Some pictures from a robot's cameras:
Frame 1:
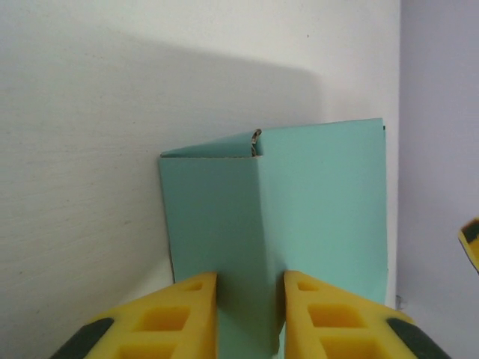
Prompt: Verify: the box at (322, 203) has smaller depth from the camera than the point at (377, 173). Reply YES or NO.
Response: YES

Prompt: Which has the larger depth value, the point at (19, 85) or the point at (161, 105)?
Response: The more distant is the point at (161, 105).

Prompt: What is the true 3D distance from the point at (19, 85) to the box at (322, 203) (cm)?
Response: 10.0 centimetres or so.

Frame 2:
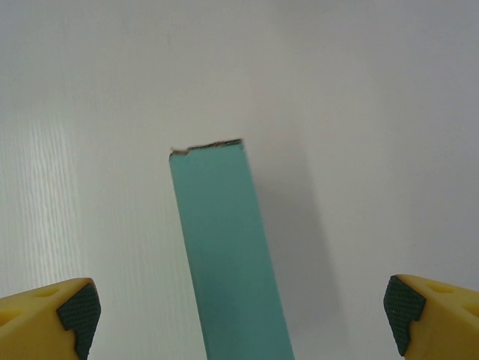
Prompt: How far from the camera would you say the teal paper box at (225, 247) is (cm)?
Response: Close to 14.1 centimetres.

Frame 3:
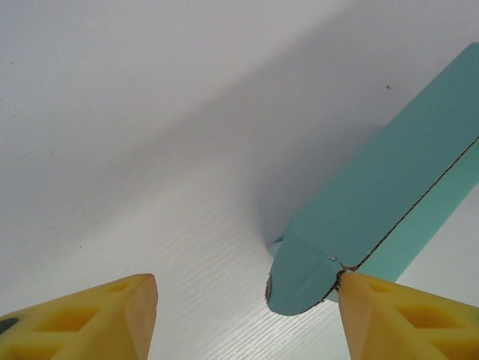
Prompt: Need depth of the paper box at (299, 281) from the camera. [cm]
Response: Maybe 11.7 centimetres.

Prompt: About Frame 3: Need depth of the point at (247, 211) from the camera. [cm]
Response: I'd say 22.6 centimetres.

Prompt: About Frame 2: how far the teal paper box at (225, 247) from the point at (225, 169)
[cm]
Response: Looks like 3.8 centimetres.

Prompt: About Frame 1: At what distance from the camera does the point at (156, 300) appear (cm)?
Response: 7.3 centimetres.

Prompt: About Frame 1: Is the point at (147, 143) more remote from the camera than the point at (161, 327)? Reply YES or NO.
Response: YES

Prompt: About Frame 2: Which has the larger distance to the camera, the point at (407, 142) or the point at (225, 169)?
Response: The point at (407, 142), by depth.

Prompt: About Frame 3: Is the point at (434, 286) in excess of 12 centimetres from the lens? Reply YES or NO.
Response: YES

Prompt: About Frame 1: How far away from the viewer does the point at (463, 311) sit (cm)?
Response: It's roughly 65.8 centimetres from the lens.

